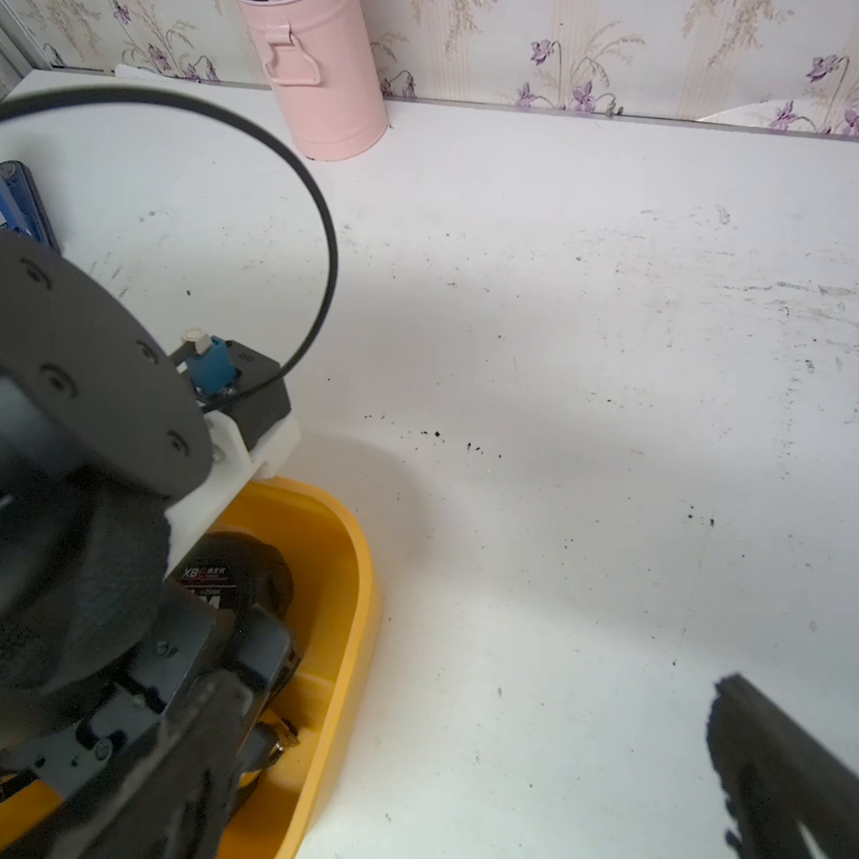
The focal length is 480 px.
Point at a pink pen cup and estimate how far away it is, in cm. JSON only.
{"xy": [311, 37], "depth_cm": 36.0}
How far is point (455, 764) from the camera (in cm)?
23.5
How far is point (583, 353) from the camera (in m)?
0.329
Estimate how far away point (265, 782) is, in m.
0.236
